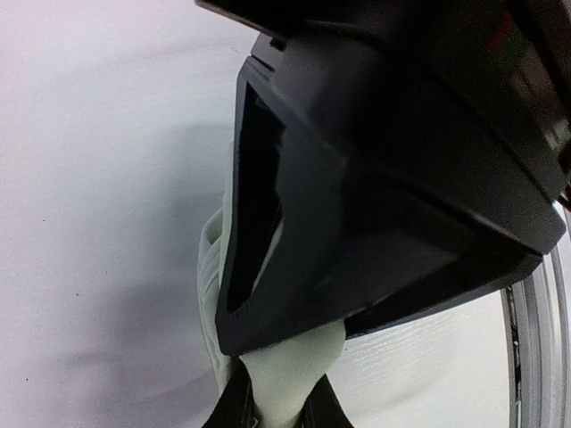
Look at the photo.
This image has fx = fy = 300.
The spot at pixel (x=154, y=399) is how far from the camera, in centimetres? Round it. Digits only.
10
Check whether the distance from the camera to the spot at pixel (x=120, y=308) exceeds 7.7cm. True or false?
True
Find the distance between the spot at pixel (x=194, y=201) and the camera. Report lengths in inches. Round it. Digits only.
5
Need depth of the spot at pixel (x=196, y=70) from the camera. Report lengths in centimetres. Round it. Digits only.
13
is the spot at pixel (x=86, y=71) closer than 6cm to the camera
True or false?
False
